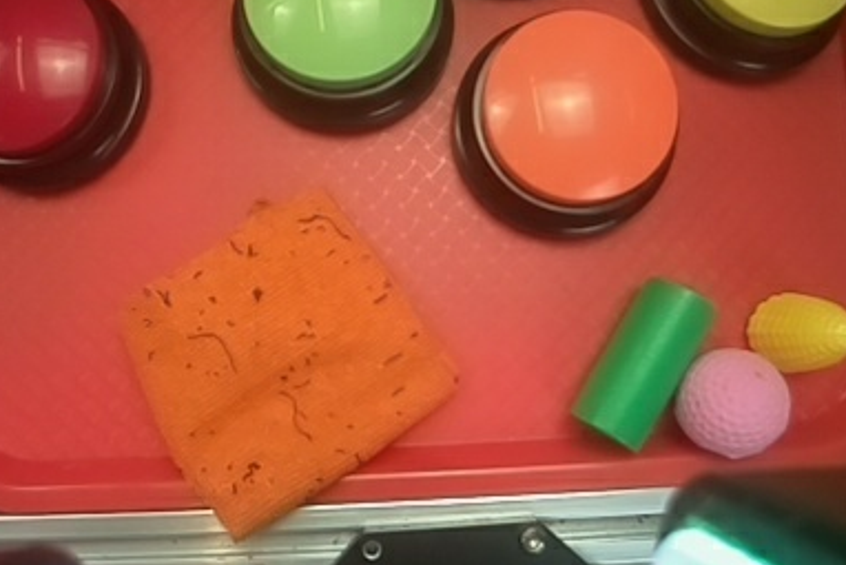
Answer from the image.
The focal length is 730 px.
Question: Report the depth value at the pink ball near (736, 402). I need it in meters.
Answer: about 0.260 meters

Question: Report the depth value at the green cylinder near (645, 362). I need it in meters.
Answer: about 0.267 meters

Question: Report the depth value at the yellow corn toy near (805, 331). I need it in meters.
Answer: about 0.266 meters

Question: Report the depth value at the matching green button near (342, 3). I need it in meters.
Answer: about 0.262 meters

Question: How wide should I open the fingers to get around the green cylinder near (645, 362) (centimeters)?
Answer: about 3.0 centimeters

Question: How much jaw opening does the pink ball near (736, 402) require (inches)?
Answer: about 1.6 inches

